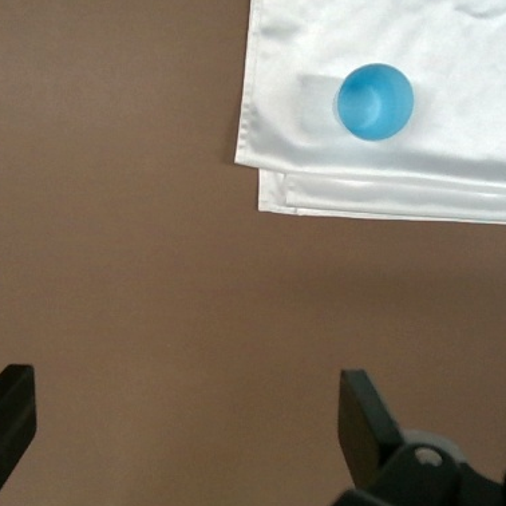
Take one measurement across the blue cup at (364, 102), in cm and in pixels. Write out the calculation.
Physical size ≈ 7.5 cm
Edges: (338, 102), (412, 102)
Size in the image = 412 - 338 = 74 px
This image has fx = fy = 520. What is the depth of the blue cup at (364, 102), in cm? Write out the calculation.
Depth = focal length * physical size / size in the image = 520 * 7.5 / 74 = 52.7 cm
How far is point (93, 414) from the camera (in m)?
0.646
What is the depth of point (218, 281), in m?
0.619
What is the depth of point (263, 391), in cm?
63.3
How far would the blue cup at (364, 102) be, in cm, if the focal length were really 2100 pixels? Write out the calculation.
Depth = focal length * physical size / size in the image = 2100 * 7.5 / 74 = 212.8 cm
